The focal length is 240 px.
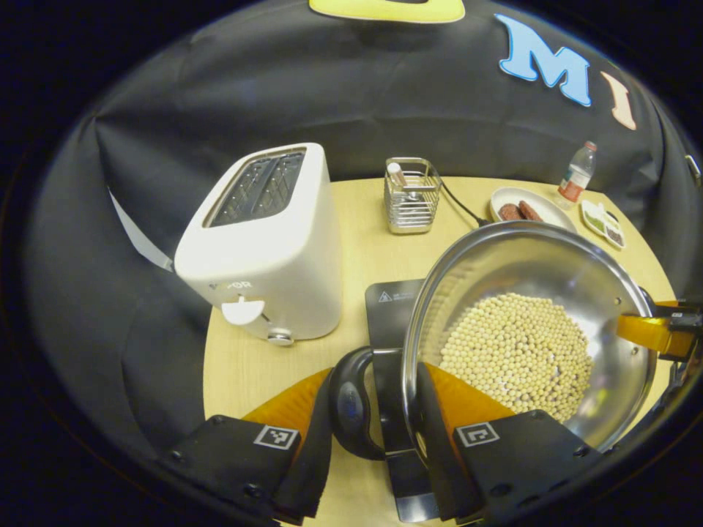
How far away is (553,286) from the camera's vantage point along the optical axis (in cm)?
17.2

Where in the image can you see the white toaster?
(263, 245)

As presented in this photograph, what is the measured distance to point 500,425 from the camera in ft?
0.18

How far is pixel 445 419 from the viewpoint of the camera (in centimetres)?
7.2

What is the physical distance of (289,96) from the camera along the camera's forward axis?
0.27m

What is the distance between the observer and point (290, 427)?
2.91 inches

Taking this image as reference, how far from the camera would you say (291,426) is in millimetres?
75

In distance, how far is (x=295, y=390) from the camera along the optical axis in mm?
106

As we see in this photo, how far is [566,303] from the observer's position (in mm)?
164
